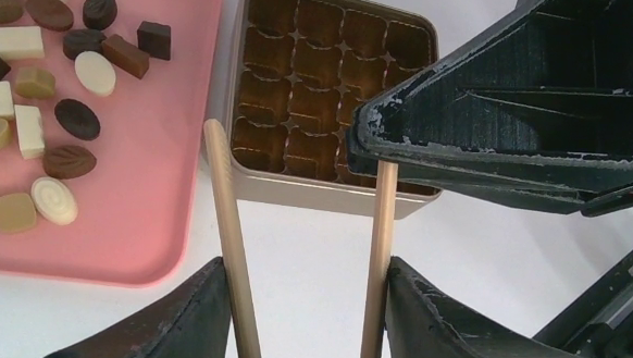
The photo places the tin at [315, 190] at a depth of 36.6 cm.
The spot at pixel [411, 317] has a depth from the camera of 10.5 cm.
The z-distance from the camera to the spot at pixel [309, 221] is 40.3 cm.
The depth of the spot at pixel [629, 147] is 13.5 cm.
